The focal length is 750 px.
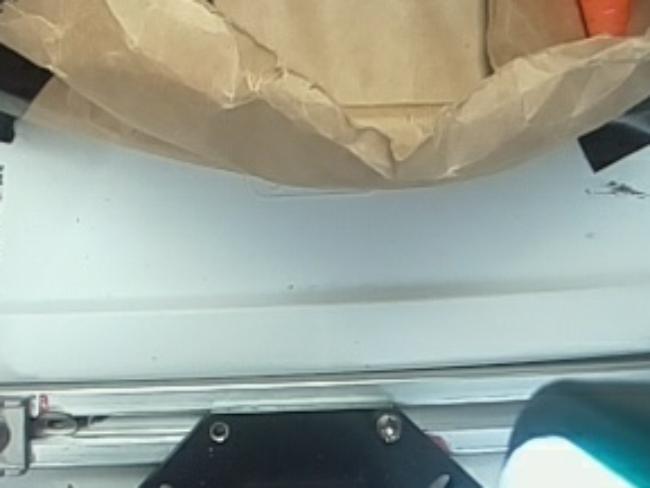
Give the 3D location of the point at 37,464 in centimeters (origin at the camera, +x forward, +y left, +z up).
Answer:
(26.6, 10.5, -8.2)

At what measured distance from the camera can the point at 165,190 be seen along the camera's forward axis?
27.3 cm

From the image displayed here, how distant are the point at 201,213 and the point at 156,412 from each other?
0.075 meters

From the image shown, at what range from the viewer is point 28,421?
266 mm

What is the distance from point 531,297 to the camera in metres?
0.289

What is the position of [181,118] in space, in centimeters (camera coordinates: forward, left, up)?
(17.4, 3.3, 3.0)

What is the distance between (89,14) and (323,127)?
5.9 centimetres

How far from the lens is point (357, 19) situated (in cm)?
28.0

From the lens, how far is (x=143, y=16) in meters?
0.159

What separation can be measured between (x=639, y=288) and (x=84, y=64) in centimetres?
22.2

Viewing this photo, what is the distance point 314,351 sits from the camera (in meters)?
0.279

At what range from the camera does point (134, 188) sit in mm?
271

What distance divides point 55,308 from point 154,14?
0.479 feet

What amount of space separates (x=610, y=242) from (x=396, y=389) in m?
0.097

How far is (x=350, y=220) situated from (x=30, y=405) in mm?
137

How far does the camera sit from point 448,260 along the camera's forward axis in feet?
0.936

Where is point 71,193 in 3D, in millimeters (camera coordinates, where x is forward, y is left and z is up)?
(268, 94, 18)

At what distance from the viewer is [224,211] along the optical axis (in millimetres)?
275
